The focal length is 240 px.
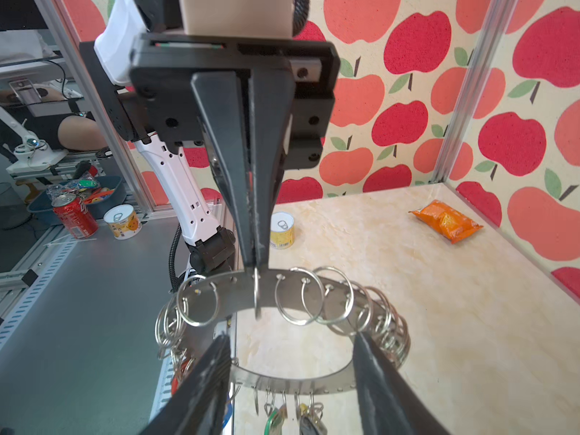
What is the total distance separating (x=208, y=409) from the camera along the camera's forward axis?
76 mm

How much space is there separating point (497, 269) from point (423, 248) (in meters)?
0.16

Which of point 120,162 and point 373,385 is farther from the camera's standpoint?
point 120,162

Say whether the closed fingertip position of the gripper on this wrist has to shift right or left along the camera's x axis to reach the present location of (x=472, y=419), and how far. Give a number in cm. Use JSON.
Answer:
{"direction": "right", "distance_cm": 27.9}

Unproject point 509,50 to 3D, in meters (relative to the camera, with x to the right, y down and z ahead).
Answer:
(0.560, -0.399, 0.601)

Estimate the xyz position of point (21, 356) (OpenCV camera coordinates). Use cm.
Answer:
(-51.9, 25.0, 48.6)

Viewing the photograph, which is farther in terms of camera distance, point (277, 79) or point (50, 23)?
point (50, 23)

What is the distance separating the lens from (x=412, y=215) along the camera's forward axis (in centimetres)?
72.5

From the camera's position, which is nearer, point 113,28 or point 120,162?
point 113,28

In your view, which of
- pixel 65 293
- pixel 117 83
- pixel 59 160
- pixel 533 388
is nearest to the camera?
pixel 117 83

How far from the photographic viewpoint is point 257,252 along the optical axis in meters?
0.10

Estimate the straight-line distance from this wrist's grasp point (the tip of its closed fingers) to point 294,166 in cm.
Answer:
10.5

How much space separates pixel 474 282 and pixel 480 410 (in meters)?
0.25

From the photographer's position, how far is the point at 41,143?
1.02m

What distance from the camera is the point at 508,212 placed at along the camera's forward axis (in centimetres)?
66.3

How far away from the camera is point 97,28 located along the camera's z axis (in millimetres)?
531

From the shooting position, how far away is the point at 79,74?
0.56 metres

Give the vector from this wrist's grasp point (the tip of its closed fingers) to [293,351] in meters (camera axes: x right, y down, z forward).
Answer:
(0.007, 0.187, 0.372)

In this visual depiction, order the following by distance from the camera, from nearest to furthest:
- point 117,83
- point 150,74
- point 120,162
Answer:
point 150,74 < point 117,83 < point 120,162

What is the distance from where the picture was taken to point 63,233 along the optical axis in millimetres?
743

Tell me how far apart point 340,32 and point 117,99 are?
0.52 metres

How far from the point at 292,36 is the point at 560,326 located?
0.69 meters

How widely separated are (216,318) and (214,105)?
8.7 centimetres

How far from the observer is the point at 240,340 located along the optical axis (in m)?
0.49

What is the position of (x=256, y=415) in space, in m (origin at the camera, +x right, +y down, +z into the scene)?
(-0.054, 0.293, 0.400)

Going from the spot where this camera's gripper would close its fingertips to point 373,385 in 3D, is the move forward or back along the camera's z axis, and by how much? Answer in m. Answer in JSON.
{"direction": "back", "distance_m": 0.020}

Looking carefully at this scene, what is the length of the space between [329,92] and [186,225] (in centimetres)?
39.0
